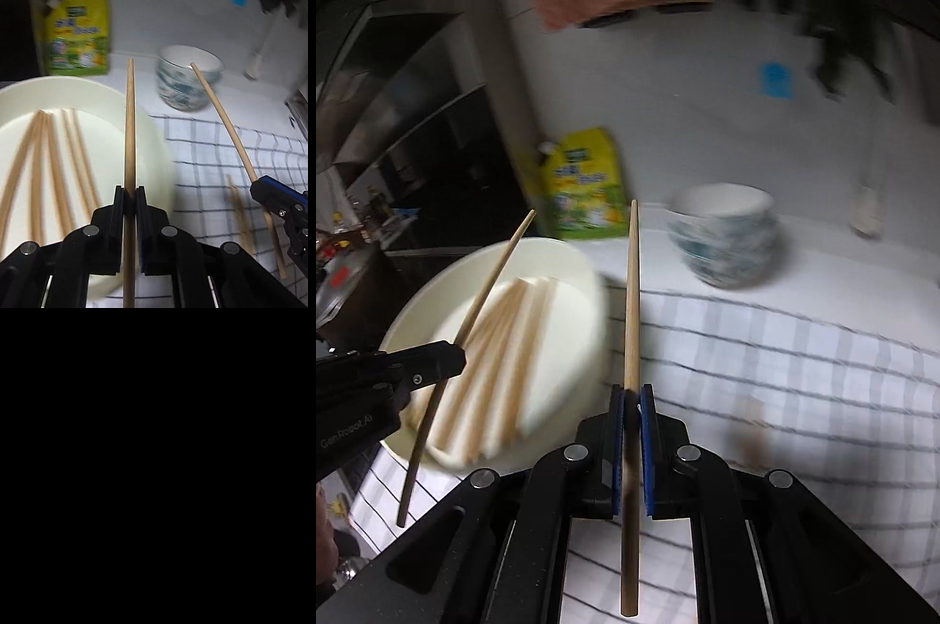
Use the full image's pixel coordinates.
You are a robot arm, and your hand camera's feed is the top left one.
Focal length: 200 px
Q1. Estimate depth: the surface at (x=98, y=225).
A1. I'd say 8 centimetres.

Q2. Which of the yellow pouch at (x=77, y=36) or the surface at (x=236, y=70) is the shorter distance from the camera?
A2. The yellow pouch at (x=77, y=36) sits closer.

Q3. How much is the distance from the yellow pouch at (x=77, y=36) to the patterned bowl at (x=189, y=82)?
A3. Roughly 23 centimetres in a straight line.

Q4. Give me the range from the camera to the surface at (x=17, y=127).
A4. Around 25 centimetres.

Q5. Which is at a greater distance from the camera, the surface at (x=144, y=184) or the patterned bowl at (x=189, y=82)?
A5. My answer is the patterned bowl at (x=189, y=82).

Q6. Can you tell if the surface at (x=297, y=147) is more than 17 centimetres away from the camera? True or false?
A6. true

